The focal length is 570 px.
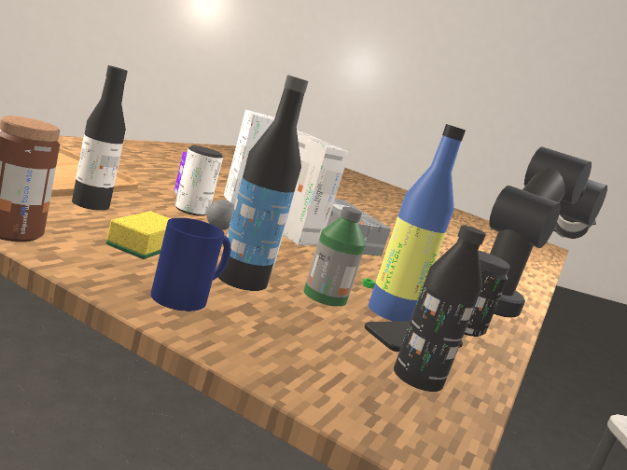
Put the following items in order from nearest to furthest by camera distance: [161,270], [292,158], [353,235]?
1. [161,270]
2. [292,158]
3. [353,235]

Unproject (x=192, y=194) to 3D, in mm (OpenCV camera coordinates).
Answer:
(-225, -76, 1081)

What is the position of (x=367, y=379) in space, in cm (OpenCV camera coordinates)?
(6.3, 16.8, 66.8)

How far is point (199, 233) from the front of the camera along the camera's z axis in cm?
74.3

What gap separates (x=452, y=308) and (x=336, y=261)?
0.744 ft

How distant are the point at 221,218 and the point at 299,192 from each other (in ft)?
0.551

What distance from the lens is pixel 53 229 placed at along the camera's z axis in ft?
2.728

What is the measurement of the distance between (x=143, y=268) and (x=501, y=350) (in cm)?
54.8

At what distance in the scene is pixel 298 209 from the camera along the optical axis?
111.0cm

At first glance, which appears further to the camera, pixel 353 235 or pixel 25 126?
pixel 353 235

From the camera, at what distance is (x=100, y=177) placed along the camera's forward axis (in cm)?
94.9

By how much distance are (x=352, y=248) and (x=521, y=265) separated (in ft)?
1.285

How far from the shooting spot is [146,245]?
0.815 meters

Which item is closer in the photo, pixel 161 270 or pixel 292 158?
pixel 161 270

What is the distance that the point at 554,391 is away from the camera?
8.244ft

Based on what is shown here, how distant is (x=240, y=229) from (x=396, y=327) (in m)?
0.262

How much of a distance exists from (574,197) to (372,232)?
1.301 ft

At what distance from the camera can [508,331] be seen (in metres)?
0.974

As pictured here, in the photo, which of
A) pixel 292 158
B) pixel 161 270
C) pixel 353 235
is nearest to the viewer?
pixel 161 270

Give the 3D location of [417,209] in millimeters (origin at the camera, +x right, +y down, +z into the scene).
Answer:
(151, -37, 827)

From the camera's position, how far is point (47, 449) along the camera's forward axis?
136.1 centimetres

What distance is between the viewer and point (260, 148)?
30.67 inches
